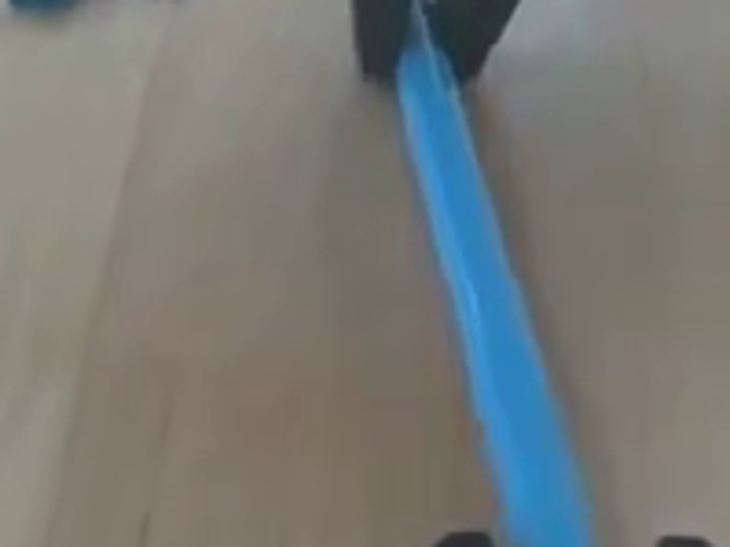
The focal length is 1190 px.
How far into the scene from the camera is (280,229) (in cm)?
12.2

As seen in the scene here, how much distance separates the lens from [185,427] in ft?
0.347

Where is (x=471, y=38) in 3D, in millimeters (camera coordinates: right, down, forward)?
(12, -25, 134)

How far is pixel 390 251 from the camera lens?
0.121m

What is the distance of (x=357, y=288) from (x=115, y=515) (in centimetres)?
3.3

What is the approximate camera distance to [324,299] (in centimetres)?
11.7

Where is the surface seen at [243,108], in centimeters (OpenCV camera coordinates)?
(-1.3, -1.7, 13.3)

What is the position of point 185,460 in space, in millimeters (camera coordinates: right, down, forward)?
(-15, 16, 103)

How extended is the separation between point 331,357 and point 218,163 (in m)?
0.027

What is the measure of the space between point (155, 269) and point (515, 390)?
36mm

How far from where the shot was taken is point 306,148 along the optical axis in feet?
0.424

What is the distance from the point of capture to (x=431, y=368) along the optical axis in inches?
4.43

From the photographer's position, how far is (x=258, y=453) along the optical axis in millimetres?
104

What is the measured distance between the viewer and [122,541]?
0.319ft

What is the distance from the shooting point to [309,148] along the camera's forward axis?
12.9 cm
